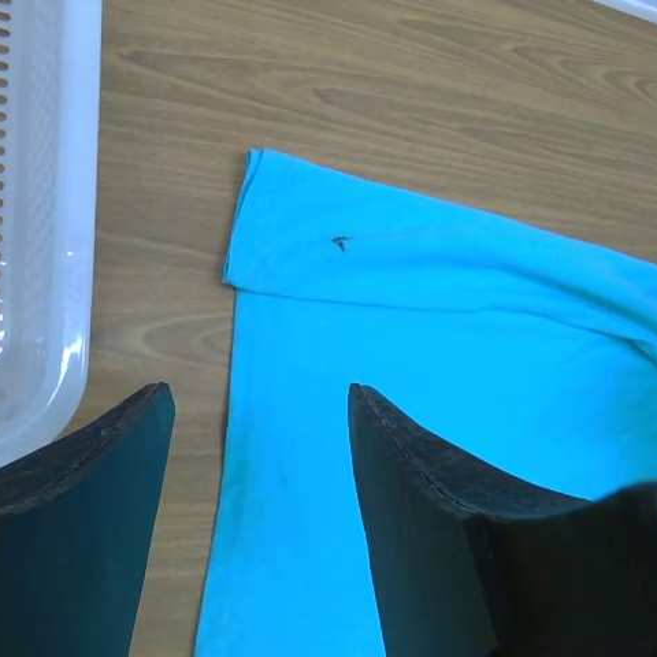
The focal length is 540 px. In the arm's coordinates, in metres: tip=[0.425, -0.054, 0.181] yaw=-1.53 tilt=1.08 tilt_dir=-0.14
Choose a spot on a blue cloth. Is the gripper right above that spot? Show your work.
Blue cloth: pixel (555, 355)
Going straight down, the gripper lands at: (181, 409)
Gap right in the image: about 0.269 m
Gap up in the image: about 0.038 m
Image right, in the arm's axes = (cos(yaw), sin(yaw)) = (cos(-1.53), sin(-1.53)) = (0.041, -0.999)
Image up, in the arm's axes = (-sin(yaw), cos(yaw)) = (0.999, 0.041)
Move = gap right * image right + gap up * image up = 0.269 * (0.041, -0.999) + 0.038 * (0.999, 0.041) = (0.049, -0.267) m
Target = tip + move = (0.425, -0.054) + (0.049, -0.267) = (0.474, -0.321) m
Length of the move = sqrt(0.049^2 + (-0.267)^2) = 0.271 m
Lined up (within 0.02 m)? 0.271 >= 0.02, so no
